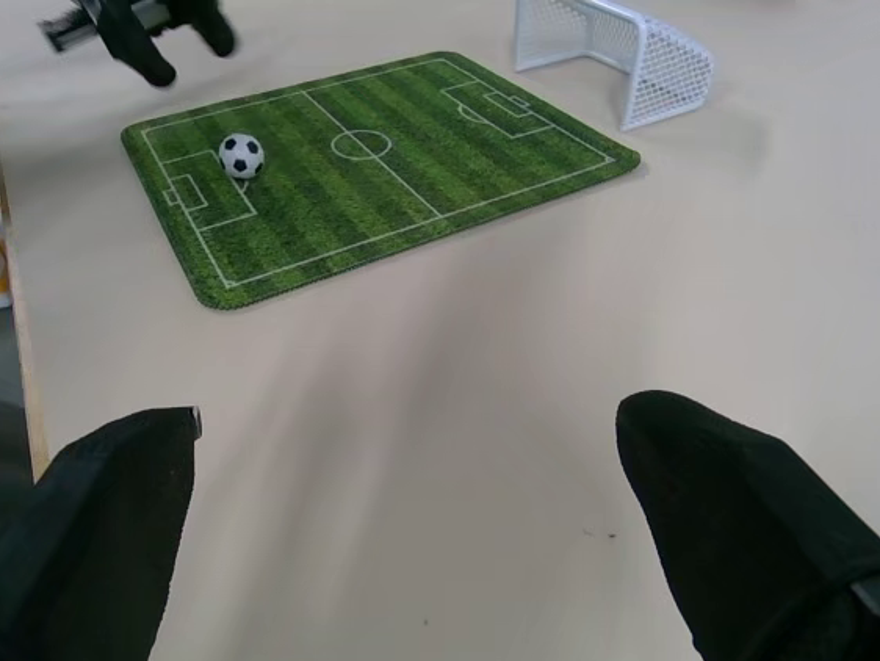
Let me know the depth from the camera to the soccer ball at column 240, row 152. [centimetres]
Roughly 31.7 cm.
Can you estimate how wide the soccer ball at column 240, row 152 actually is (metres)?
Roughly 0.023 m.
